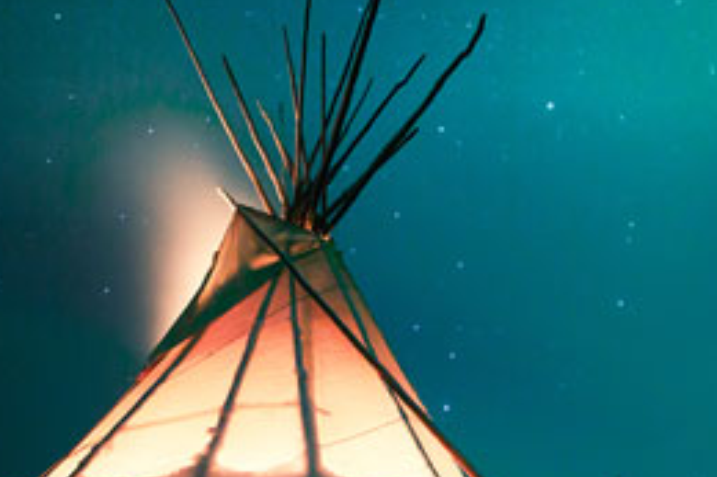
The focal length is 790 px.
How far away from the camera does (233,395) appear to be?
5.30 meters

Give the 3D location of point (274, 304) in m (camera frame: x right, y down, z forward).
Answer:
(-0.57, 0.49, 6.09)

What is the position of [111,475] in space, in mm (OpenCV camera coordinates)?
(-1351, 1357, 4955)

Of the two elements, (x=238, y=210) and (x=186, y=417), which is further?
(x=238, y=210)

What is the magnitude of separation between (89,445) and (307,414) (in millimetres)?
1341

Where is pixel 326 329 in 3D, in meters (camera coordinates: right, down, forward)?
(-0.19, 0.66, 5.91)

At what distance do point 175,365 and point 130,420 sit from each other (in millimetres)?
553

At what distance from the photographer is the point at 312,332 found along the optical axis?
5843mm

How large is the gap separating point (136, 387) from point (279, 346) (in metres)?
1.05

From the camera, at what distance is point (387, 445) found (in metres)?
5.15

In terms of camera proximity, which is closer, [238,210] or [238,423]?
[238,423]

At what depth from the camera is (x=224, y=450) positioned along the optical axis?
16.0 feet

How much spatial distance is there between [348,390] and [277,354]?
0.56 metres

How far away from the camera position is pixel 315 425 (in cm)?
507

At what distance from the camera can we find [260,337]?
19.0ft

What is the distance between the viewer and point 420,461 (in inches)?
202

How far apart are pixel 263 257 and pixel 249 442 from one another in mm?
1936

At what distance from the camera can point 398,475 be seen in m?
4.96

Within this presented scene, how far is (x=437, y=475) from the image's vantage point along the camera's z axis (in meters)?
5.09

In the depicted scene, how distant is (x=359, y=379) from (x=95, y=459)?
63.7 inches

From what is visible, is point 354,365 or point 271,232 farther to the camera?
point 271,232
